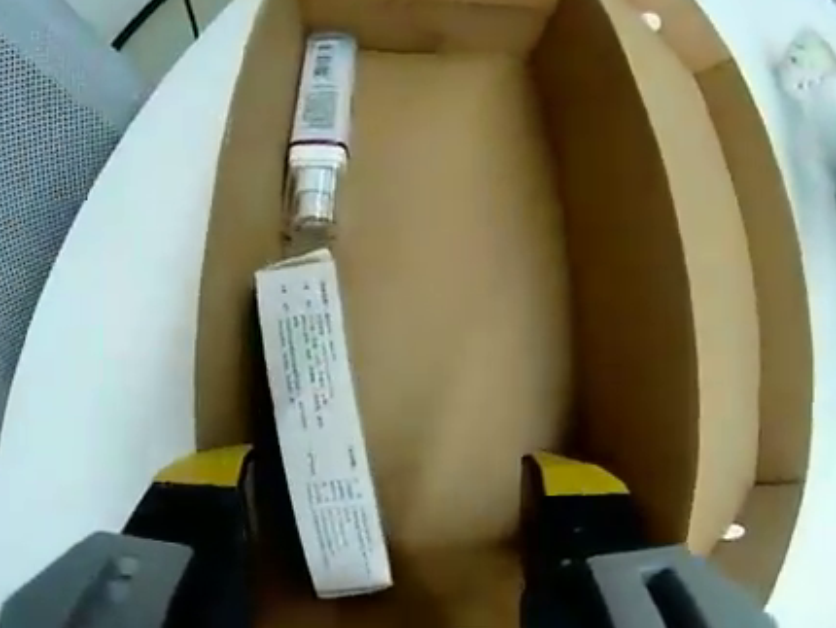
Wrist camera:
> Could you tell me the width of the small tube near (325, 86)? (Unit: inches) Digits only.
1.1
